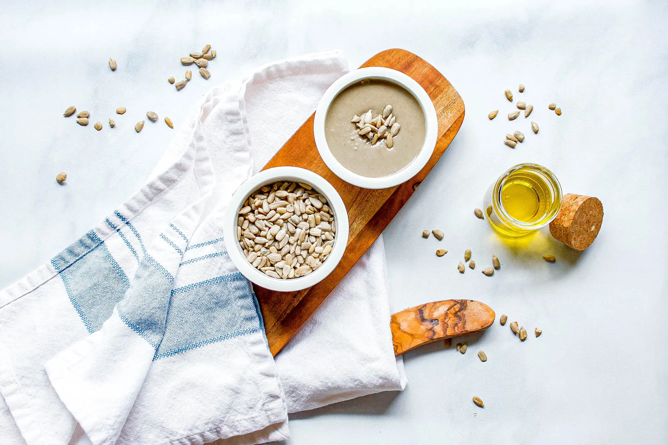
Q: Estimate how far from the lens the wooden serving board at (355, 198) is. In cm, please. No need to be exact. Leave out the unit.
A: 43
Q: Tell me the distance from the viewpoint to the white ceramic ramekin at (271, 179). In cm, please. No need to be exact. Leave out the unit.
A: 40
Q: Report the depth value at the glass jar of oil at (523, 200). In cm, please. No need to be exact. Leave out the unit.
A: 46
Q: camera to the white ramekin of sunflower seeds at (286, 228) distance pls
In cm, please. No need to be exact. Leave out the unit.
A: 40
Q: How far is the cork stopper at (577, 221) from where the picture was taken, in cm? No need to be exact. Leave out the unit.
A: 44
